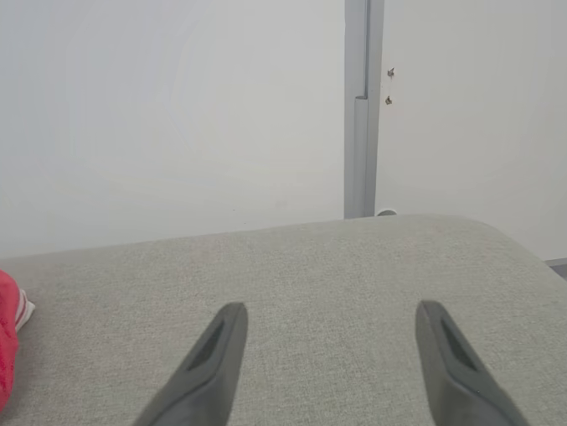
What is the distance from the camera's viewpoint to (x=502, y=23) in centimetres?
61.9

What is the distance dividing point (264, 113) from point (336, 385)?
1.389 feet

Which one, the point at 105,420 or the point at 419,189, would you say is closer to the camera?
the point at 105,420

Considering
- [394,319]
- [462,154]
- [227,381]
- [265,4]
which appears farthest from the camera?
[462,154]

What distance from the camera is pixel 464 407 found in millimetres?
73

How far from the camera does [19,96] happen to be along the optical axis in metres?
0.529

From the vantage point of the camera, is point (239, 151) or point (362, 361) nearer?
point (362, 361)

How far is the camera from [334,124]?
0.614 m

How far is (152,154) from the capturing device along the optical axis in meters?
0.585

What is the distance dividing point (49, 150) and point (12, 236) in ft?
0.451

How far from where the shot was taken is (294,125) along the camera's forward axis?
1.983ft

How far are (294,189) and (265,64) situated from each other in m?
0.183

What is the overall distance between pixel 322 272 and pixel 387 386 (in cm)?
13.0

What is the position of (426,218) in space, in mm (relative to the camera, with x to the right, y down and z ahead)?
(161, 6, 453)

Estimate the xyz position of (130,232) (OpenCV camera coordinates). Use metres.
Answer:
(-0.219, 0.029, 0.622)

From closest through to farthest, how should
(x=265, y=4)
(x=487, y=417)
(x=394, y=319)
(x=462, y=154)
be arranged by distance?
(x=487, y=417) < (x=394, y=319) < (x=265, y=4) < (x=462, y=154)

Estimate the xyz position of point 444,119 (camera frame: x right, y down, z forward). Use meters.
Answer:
(0.263, -0.153, 0.666)

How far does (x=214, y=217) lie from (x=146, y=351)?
1.189ft

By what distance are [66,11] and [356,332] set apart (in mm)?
483

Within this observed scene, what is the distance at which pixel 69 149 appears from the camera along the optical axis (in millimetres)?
564

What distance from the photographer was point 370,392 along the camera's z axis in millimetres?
242

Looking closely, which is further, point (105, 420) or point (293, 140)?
point (293, 140)

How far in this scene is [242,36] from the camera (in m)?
0.548
